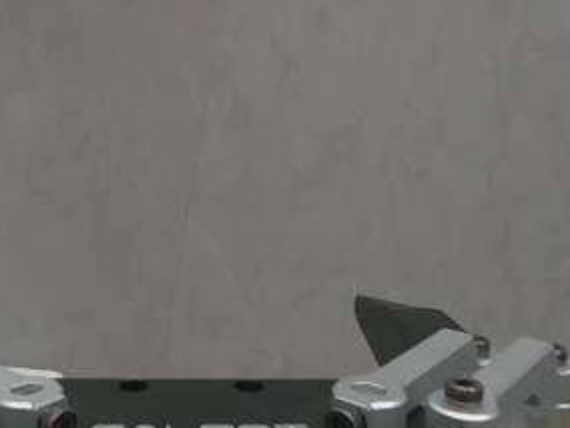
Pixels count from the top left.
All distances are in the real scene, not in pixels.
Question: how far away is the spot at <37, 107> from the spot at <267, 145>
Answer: I'd say 6.9 inches.

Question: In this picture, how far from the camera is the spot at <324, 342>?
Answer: It's 25.5 inches away.

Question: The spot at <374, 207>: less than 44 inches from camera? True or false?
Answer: true

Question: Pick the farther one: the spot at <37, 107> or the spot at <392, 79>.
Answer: The spot at <392, 79> is farther.

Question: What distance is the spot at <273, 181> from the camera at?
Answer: About 23.8 inches from the camera.

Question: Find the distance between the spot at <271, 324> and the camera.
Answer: About 24.7 inches from the camera.

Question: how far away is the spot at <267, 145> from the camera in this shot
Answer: Its depth is about 23.5 inches.

